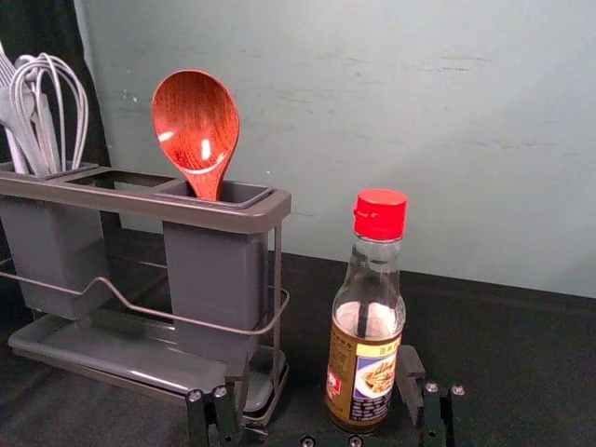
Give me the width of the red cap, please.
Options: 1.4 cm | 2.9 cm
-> 2.9 cm
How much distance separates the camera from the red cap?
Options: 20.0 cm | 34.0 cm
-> 20.0 cm
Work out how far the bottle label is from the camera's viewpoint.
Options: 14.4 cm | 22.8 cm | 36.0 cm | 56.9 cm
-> 22.8 cm
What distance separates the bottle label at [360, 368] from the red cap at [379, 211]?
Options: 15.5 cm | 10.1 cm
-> 10.1 cm
